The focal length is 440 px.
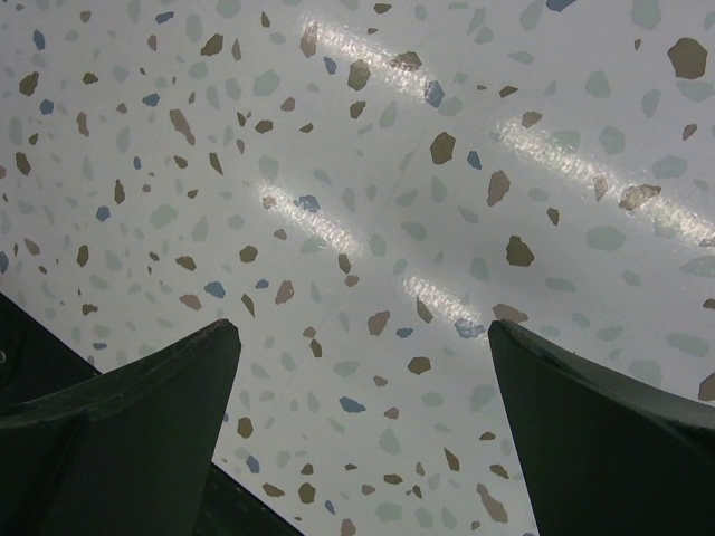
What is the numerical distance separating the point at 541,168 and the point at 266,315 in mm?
210

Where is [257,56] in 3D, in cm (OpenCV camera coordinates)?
(-7.3, -14.7, 29.3)

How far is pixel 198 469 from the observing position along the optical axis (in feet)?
0.375

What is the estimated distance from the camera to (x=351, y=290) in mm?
301

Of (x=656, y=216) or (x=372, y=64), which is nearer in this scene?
(x=656, y=216)

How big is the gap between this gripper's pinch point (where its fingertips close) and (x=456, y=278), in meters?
0.141

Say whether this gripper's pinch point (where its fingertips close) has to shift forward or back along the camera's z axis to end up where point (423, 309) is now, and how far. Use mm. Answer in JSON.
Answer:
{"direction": "forward", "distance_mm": 137}

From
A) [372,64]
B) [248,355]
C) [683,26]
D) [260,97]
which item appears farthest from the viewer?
[248,355]

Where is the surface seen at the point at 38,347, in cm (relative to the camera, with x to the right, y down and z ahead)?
(-30.7, 6.8, 40.6)

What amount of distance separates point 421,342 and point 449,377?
30 mm

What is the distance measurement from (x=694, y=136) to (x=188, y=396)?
0.868 feet

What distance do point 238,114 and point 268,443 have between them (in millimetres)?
249

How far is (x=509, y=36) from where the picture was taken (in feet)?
0.800

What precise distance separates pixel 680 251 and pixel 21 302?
52.7cm

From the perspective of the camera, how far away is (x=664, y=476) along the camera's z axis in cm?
6.3

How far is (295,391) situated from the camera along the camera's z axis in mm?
329

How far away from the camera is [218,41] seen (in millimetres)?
301

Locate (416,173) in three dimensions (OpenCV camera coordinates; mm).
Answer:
(31, -63, 273)

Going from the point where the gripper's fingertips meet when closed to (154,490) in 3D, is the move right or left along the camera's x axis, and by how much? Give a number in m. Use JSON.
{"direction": "left", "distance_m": 0.043}

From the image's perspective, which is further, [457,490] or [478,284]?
[457,490]

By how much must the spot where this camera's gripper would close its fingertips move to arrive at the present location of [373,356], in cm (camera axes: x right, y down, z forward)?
(0.6, 3.9, 15.4)

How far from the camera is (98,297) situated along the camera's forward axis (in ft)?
1.237

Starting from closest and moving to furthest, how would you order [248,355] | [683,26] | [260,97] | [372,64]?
[683,26], [372,64], [260,97], [248,355]

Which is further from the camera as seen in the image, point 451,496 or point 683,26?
point 451,496

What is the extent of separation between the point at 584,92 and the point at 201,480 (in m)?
0.255

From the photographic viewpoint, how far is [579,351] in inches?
10.26

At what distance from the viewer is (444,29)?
25.4 cm
